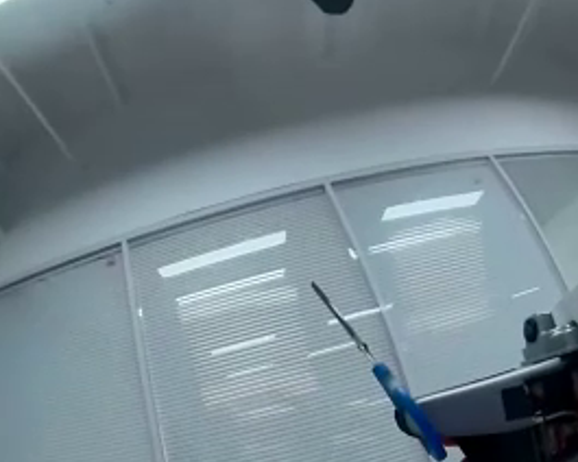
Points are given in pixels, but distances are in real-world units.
straight-line distance the spot at (190, 402) to the spot at (291, 419):
0.42 meters.
lens-to-spot at (79, 112) distance:
2.07 meters.
farther of the spot at (190, 402) and the spot at (472, 308):
The spot at (472, 308).
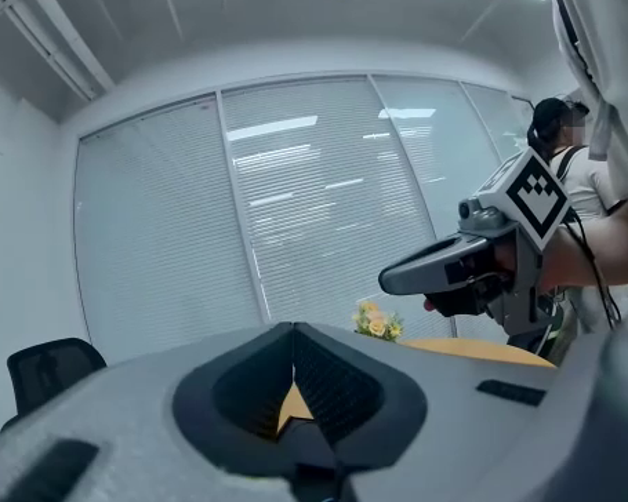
straight-line distance the spot at (411, 145) to the spot at (166, 149):
1.53 meters.
lens-to-spot at (302, 246) distance:
1.06 meters.
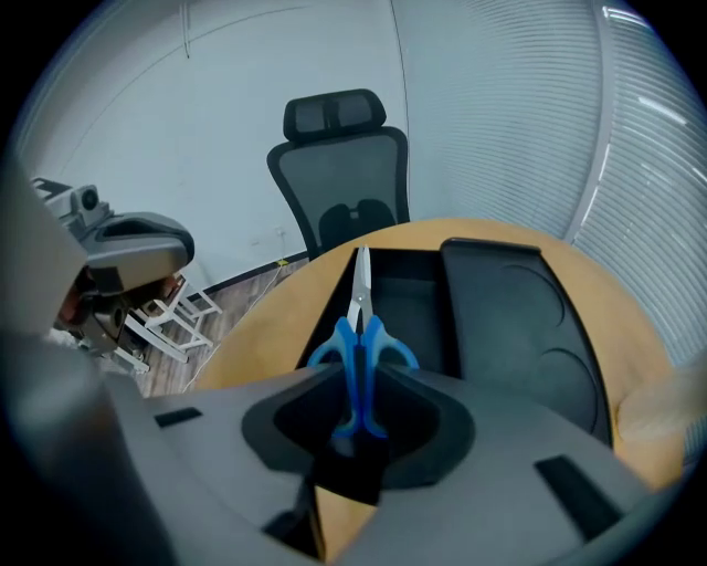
straight-line distance the spot at (263, 289) to the spot at (336, 211):
1.16 meters.
lens-to-spot at (336, 211) distance:
0.61 meters.
